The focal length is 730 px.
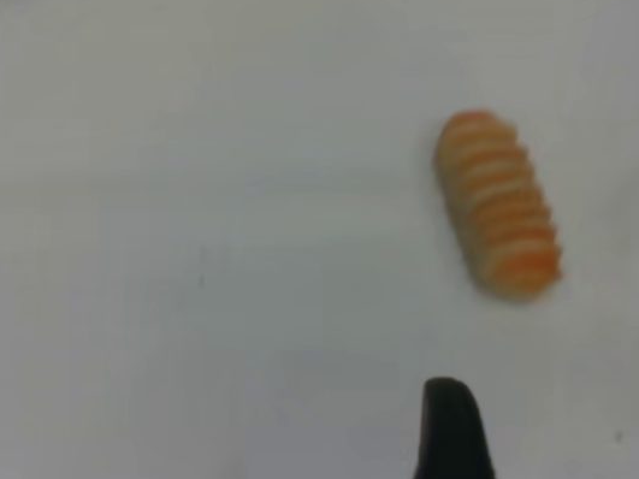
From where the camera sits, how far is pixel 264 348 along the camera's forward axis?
1.603 feet

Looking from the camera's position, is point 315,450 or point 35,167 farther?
point 35,167

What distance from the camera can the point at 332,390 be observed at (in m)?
0.475

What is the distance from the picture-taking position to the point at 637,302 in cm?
50.6

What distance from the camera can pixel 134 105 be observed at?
582 mm

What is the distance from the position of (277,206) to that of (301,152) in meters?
0.051

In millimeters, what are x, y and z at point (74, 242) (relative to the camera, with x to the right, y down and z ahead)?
(-172, 2, 524)

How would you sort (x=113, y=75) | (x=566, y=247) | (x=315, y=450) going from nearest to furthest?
(x=315, y=450) < (x=566, y=247) < (x=113, y=75)

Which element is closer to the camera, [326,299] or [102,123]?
[326,299]

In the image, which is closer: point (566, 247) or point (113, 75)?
point (566, 247)

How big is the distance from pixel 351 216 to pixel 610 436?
0.226 metres

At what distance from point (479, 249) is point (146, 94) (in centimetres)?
28.7

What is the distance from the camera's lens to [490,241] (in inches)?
19.16

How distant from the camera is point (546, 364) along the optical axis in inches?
19.09

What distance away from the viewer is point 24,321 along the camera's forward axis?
49.5 cm

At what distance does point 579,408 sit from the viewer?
471 millimetres

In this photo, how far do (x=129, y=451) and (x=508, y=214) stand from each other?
11.28 inches

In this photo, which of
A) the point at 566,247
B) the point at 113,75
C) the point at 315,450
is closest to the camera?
the point at 315,450

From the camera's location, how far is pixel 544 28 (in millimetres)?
620

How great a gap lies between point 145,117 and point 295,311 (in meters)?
0.200

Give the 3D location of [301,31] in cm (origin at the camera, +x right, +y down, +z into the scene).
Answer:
(-1.5, -17.2, 61.9)

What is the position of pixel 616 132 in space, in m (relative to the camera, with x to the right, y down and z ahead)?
(0.229, -0.082, 0.571)

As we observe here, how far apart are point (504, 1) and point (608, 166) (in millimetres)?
176
